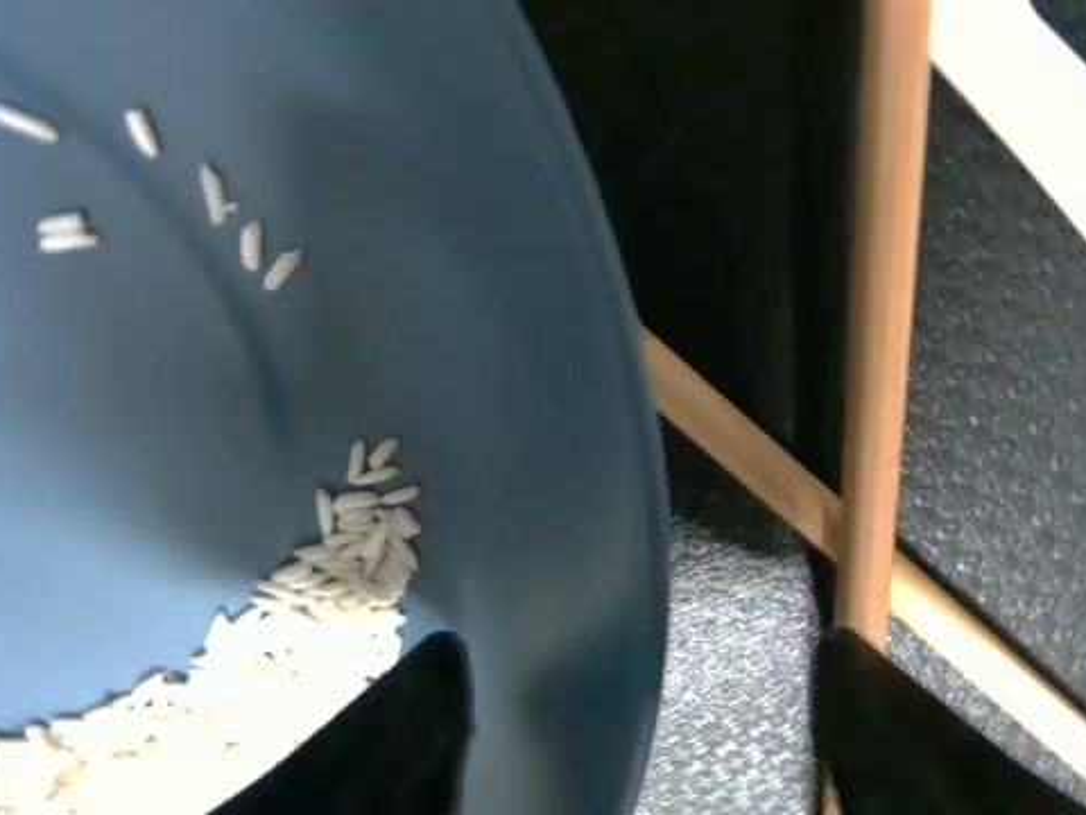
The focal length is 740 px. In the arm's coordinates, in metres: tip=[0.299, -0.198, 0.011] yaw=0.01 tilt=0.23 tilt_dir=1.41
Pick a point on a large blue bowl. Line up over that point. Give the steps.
Large blue bowl: at (148, 399)
Going straight down, the gripper lands at: (638, 668)
Offset right in the picture ~ -0.063 m
Offset up in the picture ~ 0.034 m
Picture right, in the arm's axes = (cos(yaw), sin(yaw)) = (cos(0.01), sin(0.01)) = (1.000, 0.010)
Picture up, in the arm's axes = (-sin(yaw), cos(yaw)) = (-0.010, 1.000)
Move = offset right * picture right + offset up * picture up = -0.063 * (1.000, 0.010) + 0.034 * (-0.010, 1.000) = (-0.063, 0.033) m
New position = tip + move = (0.299, -0.198) + (-0.063, 0.033) = (0.236, -0.165) m
Length of the move = sqrt((-0.063)**2 + 0.033**2) = 0.071 m
Already lined up (within 0.02 m)? 0.071 >= 0.02, so no
